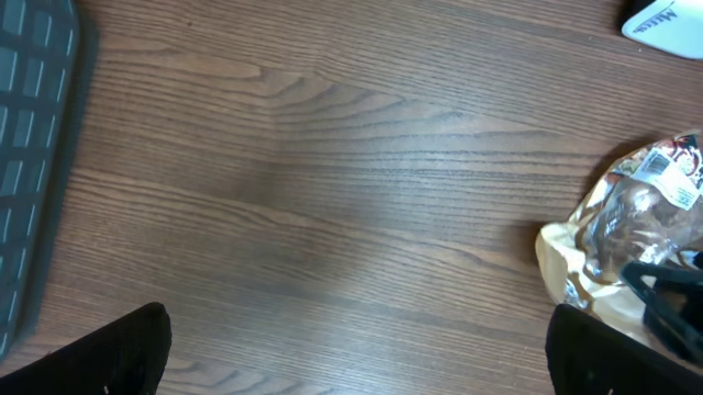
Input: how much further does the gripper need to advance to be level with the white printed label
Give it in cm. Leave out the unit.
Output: 22.3
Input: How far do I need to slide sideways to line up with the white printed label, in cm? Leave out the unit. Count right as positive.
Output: 27.5
